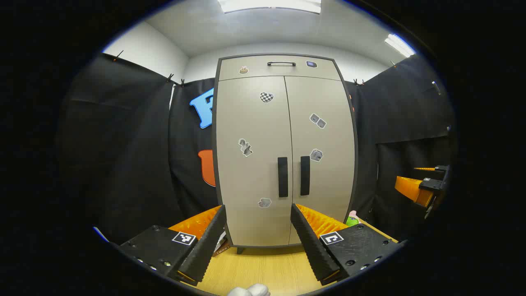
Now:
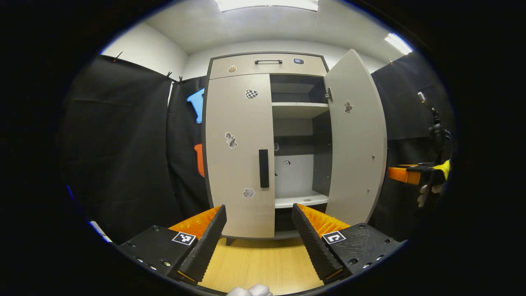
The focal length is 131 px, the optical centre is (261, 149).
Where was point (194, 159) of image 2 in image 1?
[199, 166]
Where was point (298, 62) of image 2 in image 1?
[311, 65]
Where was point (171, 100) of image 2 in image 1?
[172, 104]
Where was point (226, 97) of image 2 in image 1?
[238, 100]
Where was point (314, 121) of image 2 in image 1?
hidden
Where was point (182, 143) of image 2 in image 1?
[185, 149]
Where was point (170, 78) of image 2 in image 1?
[171, 80]
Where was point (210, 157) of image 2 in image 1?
[221, 165]
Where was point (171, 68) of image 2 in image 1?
[172, 70]
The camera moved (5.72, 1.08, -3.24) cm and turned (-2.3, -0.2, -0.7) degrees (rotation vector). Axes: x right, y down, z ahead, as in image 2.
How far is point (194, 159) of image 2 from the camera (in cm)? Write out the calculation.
Match in image 1: (199, 166)
Lens distortion: too large to triangulate
Depth by eye ≈ 92.5 cm
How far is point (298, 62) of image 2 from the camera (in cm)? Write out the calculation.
Match in image 1: (311, 65)
Lens distortion: too large to triangulate
Depth by eye ≈ 42.6 cm
